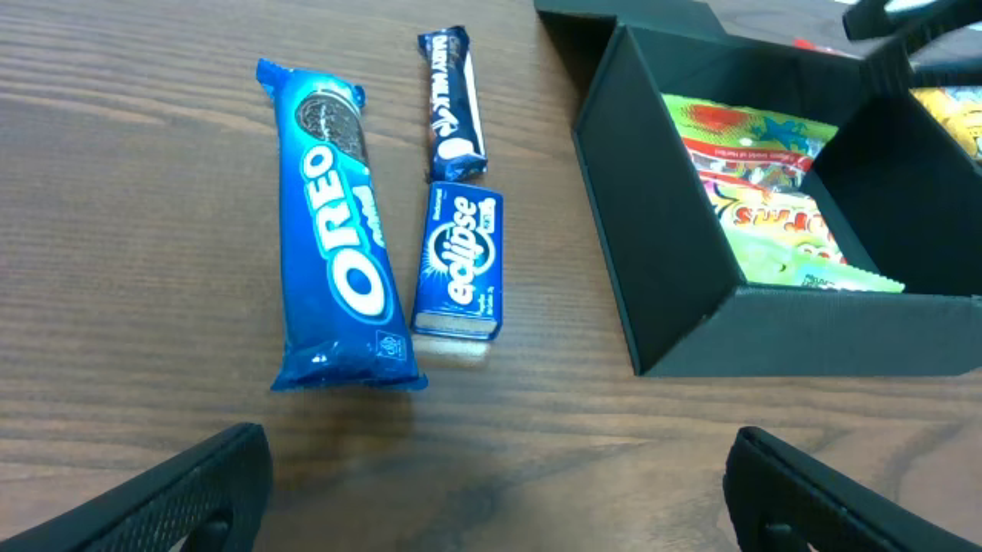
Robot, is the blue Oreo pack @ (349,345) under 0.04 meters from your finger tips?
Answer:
Nope
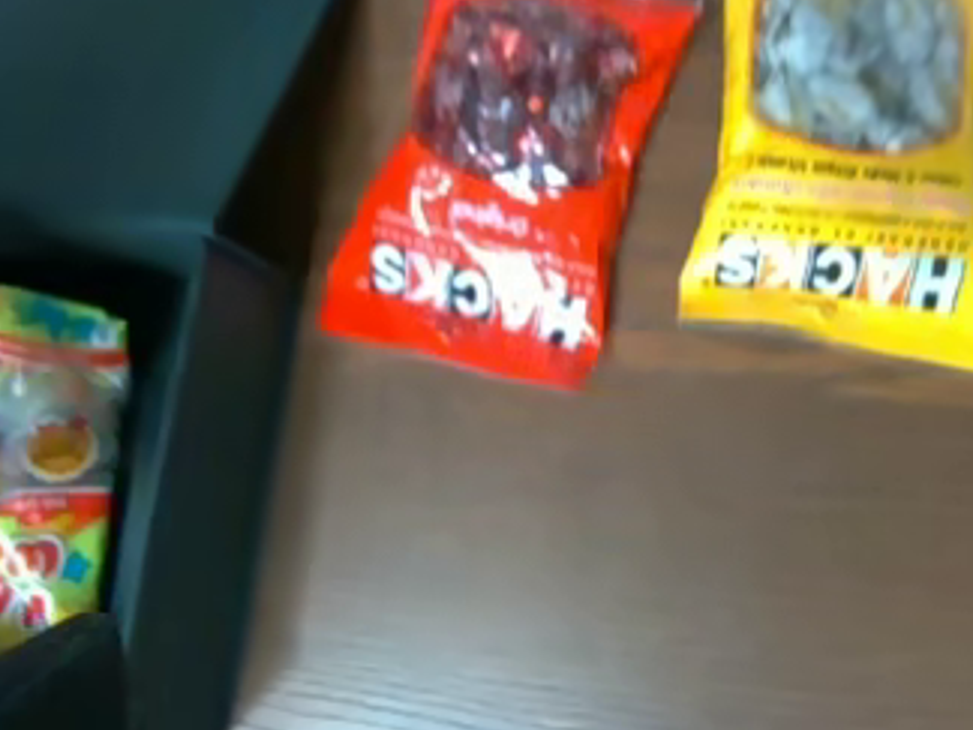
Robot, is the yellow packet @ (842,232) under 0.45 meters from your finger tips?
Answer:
Yep
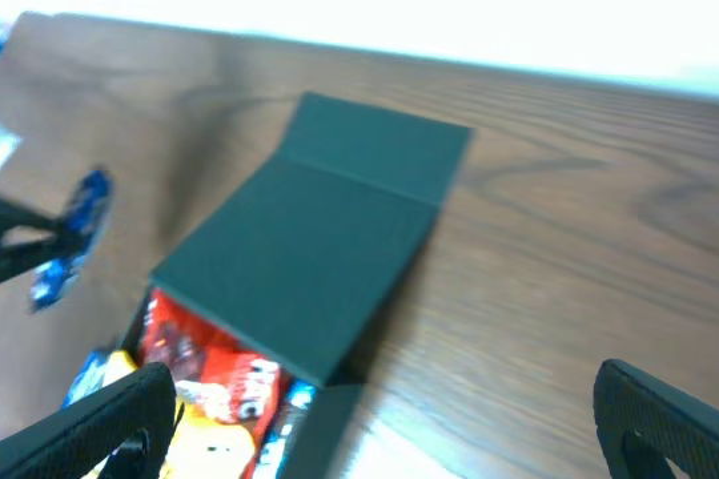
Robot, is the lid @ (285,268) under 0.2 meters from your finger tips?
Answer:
Nope
